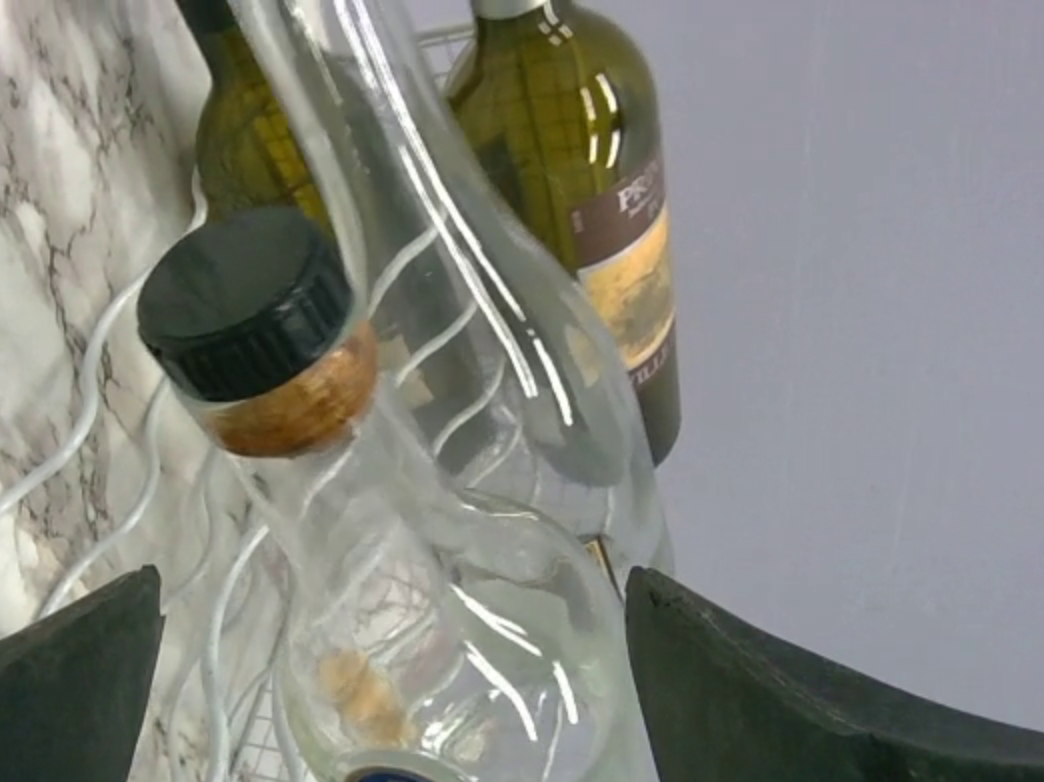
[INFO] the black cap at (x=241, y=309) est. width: 2.7cm.
